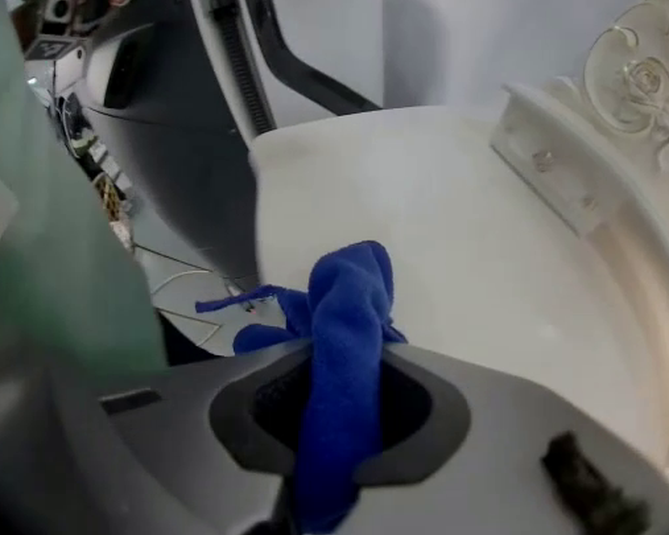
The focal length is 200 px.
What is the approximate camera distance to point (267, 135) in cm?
23.1

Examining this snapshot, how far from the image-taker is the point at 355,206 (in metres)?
0.174

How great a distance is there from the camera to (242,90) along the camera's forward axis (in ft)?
0.796

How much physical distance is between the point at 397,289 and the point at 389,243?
39 mm

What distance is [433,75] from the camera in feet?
1.072

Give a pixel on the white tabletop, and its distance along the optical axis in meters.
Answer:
(474, 233), 0.155 meters

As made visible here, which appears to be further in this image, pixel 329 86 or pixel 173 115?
pixel 329 86

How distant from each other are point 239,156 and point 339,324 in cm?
40.7

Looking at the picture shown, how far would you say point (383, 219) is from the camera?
6.56 inches

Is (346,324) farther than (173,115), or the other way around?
(173,115)

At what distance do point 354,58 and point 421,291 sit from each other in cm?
45.3

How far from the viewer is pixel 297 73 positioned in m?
0.248

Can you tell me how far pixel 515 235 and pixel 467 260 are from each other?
0.069 metres

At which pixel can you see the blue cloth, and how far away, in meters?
(345,326), 0.088 meters

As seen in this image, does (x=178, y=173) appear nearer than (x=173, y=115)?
No

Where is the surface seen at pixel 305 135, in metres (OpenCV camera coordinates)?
(-0.040, -0.172, 0.226)

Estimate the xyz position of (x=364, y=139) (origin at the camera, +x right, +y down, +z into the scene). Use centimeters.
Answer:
(3.8, -16.0, 21.7)

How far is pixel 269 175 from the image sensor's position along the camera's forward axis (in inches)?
7.80

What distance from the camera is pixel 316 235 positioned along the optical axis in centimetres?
16.4
